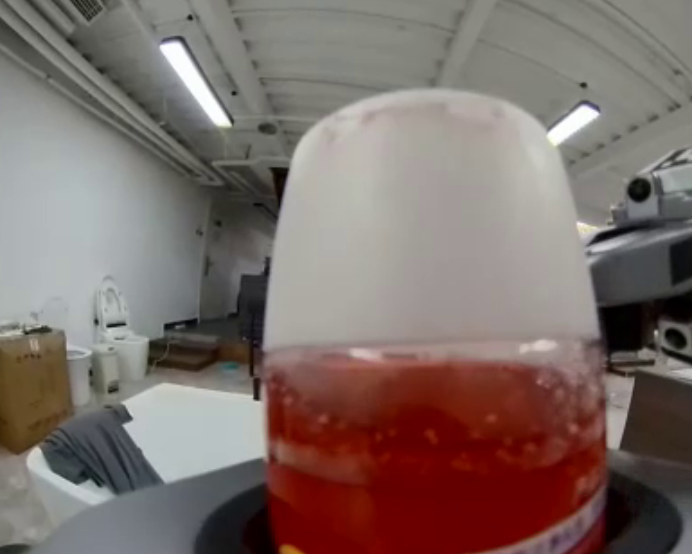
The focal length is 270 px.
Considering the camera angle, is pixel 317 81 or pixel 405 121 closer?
pixel 405 121

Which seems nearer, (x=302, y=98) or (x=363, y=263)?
(x=363, y=263)

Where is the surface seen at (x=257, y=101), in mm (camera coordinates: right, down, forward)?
(-906, -1636, 2483)

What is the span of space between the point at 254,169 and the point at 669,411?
15.745 ft

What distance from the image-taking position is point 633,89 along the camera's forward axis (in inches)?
43.22

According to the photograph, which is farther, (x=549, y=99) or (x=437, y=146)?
(x=549, y=99)

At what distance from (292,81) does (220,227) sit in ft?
10.361

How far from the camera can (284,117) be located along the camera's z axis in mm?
2673

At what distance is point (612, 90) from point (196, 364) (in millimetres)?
4614

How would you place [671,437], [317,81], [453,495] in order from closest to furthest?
[453,495], [671,437], [317,81]

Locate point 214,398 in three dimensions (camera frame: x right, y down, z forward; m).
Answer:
(-0.539, 0.452, 1.026)

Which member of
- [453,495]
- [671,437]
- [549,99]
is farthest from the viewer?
[549,99]

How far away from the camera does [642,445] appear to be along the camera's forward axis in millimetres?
600

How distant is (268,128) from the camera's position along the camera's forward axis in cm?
259.9

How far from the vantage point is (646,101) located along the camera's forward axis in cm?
111.3

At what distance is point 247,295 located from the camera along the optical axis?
3487mm

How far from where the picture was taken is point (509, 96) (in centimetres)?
182.7

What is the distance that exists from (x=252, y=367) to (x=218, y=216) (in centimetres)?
297.5

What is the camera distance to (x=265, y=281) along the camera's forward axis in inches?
139.37

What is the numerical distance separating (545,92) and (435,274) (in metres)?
2.654

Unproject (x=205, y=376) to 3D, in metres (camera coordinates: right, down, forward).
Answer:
(-1.504, 0.976, 2.754)

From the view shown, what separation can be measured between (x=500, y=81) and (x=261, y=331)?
337.2 cm

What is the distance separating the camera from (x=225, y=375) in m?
2.851
